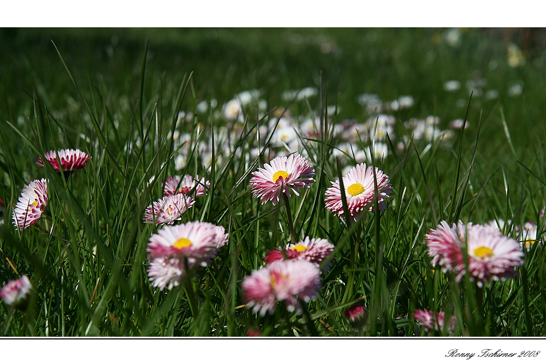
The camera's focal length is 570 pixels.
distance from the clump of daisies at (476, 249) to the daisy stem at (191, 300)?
15.1 cm
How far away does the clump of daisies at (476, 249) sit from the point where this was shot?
28.4 cm
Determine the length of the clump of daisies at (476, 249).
4.9 cm
